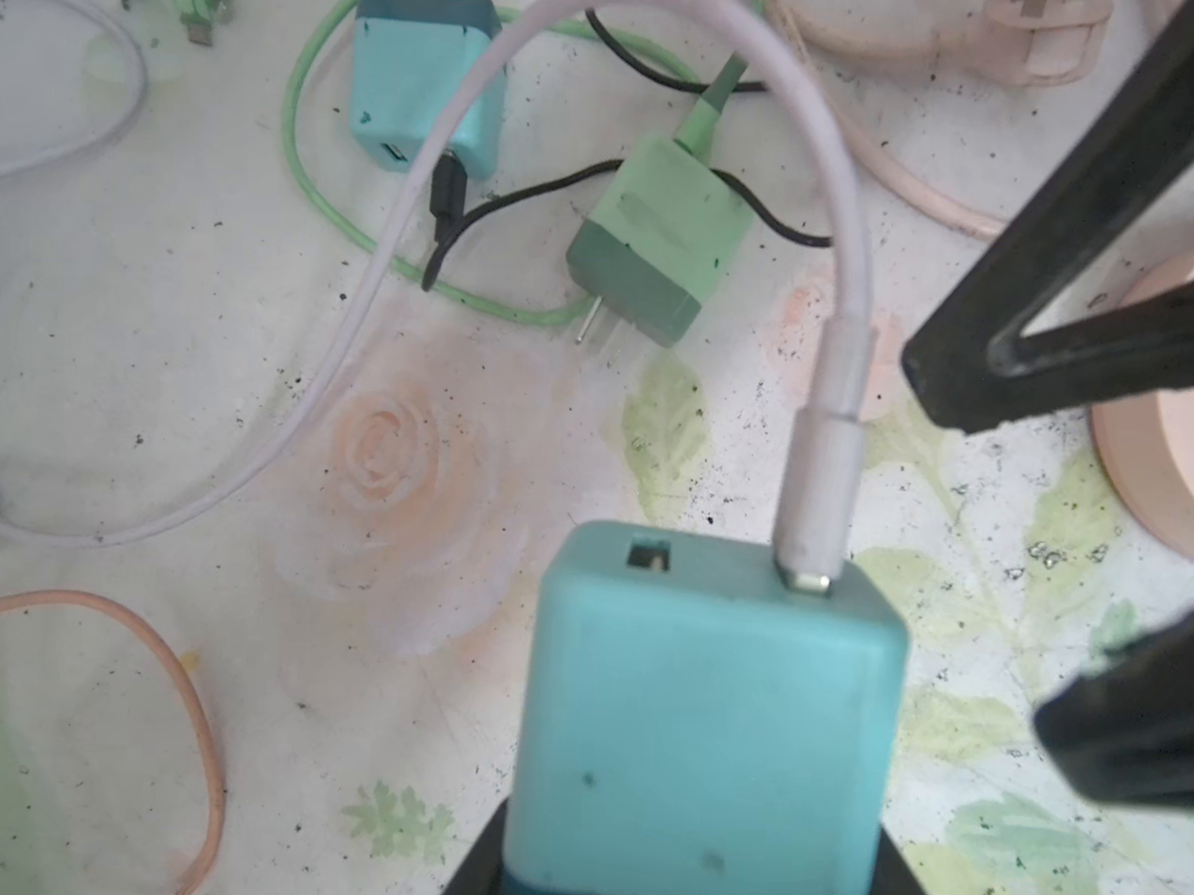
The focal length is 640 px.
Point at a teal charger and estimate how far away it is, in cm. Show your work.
Location: (712, 688)
Endpoints: (520, 740), (883, 795)
Span in pixels = sqrt((883 - 520)^2 + (795 - 740)^2) = 367 px
Actual span: about 3.8 cm
Distance = focal length * actual span / span in pixels = 640 * 3.8 / 367 = 6.6 cm
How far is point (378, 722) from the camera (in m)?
0.204
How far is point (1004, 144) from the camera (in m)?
0.216
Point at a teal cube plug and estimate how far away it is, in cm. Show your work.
Location: (655, 247)
Endpoints: (602, 198), (720, 278)
Span in pixels = sqrt((720 - 602)^2 + (278 - 198)^2) = 143 px
Actual span: about 4.0 cm
Distance = focal length * actual span / span in pixels = 640 * 4.0 / 143 = 17.9 cm
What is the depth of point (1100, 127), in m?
0.072
